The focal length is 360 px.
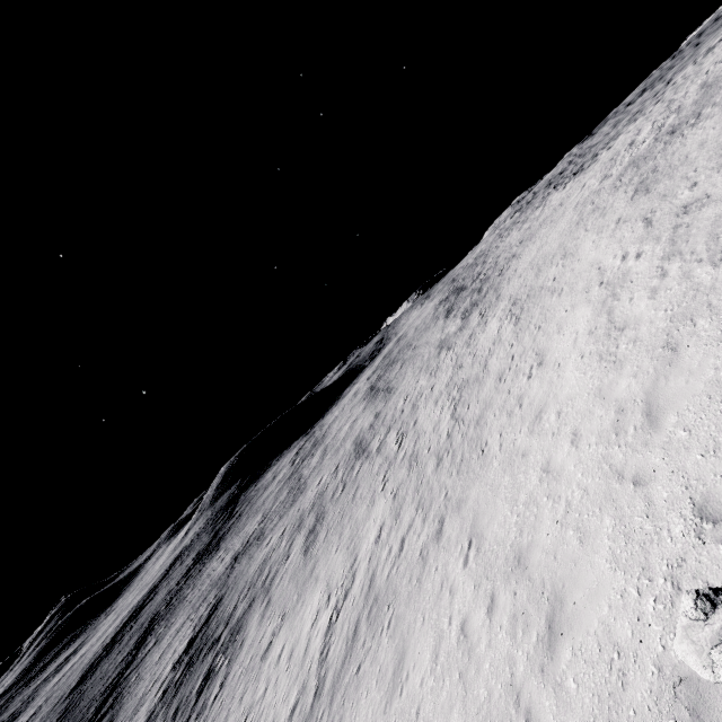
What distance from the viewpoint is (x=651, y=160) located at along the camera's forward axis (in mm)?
15797

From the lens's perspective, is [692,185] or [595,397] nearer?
[595,397]

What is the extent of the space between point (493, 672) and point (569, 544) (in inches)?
114

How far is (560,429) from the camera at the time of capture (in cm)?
941

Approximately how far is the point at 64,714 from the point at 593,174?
82.6 metres

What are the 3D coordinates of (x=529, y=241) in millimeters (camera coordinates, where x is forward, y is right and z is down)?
(31000, 14483, -10220)

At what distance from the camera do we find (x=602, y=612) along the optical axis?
5625mm

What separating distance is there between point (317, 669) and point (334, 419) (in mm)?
42124

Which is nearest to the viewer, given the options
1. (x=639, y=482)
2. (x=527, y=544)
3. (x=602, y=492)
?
(x=639, y=482)

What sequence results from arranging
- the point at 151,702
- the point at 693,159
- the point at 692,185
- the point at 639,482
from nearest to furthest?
the point at 639,482
the point at 692,185
the point at 693,159
the point at 151,702

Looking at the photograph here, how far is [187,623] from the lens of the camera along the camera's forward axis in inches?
1500

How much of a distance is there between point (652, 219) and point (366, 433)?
2640 centimetres

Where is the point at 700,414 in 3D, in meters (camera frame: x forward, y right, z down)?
(5.88, 5.52, 0.87)

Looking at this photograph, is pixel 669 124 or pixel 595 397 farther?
pixel 669 124

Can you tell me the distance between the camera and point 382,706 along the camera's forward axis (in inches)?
385

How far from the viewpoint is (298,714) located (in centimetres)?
1409

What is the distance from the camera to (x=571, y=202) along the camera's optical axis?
1067 inches

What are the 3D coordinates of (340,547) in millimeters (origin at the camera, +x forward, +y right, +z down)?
(21031, -1216, 10877)

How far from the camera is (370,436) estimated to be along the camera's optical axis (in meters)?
31.8

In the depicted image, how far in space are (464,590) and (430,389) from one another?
16.7 m

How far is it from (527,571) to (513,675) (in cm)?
183

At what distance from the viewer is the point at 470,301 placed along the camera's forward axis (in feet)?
115

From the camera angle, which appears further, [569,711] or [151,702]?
[151,702]
